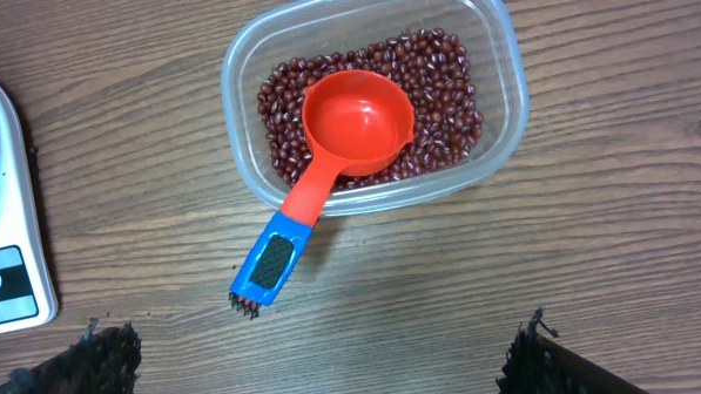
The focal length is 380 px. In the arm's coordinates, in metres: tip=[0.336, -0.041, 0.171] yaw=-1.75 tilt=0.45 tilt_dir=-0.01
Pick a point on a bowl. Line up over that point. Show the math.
Bowl: at (310, 28)
Where the gripper would land: (347, 262)
Error right in the picture ~ -0.021 m
Error up in the picture ~ 0.142 m
Picture right, in the arm's axes = (cos(yaw), sin(yaw)) = (cos(-1.75), sin(-1.75)) = (-0.178, -0.984)
Picture up, in the arm's axes = (-sin(yaw), cos(yaw)) = (0.984, -0.178)
Move = error right * picture right + error up * picture up = -0.021 * (-0.178, -0.984) + 0.142 * (0.984, -0.178) = (0.143, -0.005) m
New position = tip + move = (0.336, -0.041) + (0.143, -0.005) = (0.479, -0.046) m
Length of the move = sqrt(0.143**2 + (-0.005)**2) = 0.143 m
Lined up to begin with (within 0.02 m)? 0.143 >= 0.02, so no
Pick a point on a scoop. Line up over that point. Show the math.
Scoop: at (357, 110)
Where the gripper would land: (347, 262)
Error right in the picture ~ 0.007 m
Error up in the picture ~ 0.101 m
Picture right, in the arm's axes = (cos(yaw), sin(yaw)) = (cos(-1.75), sin(-1.75)) = (-0.178, -0.984)
Picture up, in the arm's axes = (-sin(yaw), cos(yaw)) = (0.984, -0.178)
Move = error right * picture right + error up * picture up = 0.007 * (-0.178, -0.984) + 0.101 * (0.984, -0.178) = (0.098, -0.025) m
New position = tip + move = (0.336, -0.041) + (0.098, -0.025) = (0.434, -0.066) m
Length of the move = sqrt(0.098**2 + (-0.025)**2) = 0.101 m
Lined up to begin with (within 0.02 m)? 0.101 >= 0.02, so no
